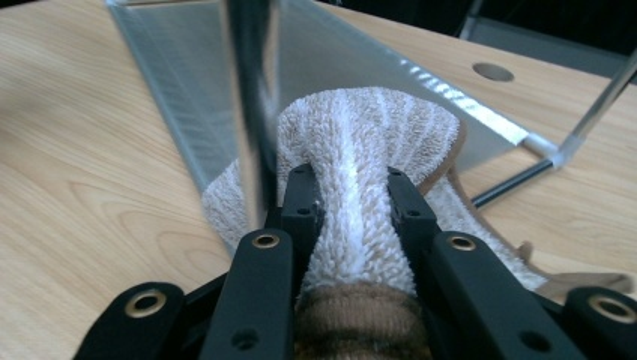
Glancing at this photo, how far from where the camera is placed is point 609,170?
0.272 meters

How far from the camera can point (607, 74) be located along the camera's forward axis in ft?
4.299

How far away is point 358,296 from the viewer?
2.78 inches

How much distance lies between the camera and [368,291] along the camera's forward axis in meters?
0.071

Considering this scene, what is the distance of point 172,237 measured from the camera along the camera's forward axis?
185 millimetres

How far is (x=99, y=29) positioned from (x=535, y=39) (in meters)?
1.600

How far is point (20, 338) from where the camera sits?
5.57 inches

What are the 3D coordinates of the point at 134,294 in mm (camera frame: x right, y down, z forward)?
(-34, 22, 61)

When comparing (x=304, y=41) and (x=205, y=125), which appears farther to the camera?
(x=304, y=41)

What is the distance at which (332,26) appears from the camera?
0.456 metres

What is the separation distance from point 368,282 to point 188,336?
3.8cm

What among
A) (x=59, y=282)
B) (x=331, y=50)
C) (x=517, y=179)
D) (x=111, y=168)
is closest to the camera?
(x=59, y=282)

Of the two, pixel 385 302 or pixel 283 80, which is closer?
pixel 385 302

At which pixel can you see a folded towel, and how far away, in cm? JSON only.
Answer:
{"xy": [361, 150], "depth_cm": 10.6}

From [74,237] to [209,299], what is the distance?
0.156m

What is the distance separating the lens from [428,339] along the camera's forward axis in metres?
0.069

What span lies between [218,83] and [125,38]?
0.149 meters

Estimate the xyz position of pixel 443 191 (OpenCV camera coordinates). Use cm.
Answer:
(5.1, 0.5, 13.3)
